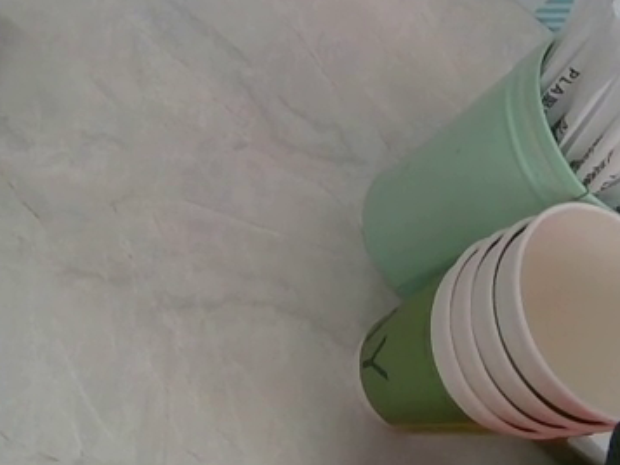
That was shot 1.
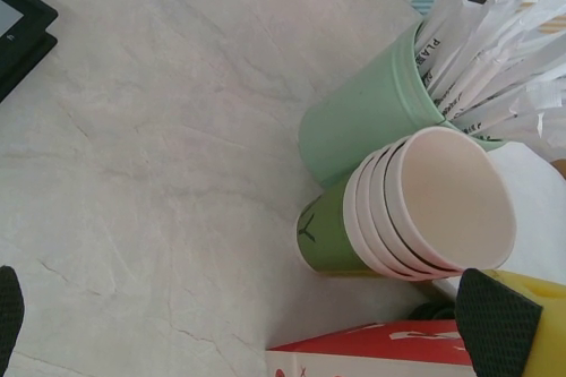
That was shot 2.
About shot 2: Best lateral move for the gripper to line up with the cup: right.
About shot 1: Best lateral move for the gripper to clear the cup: left.
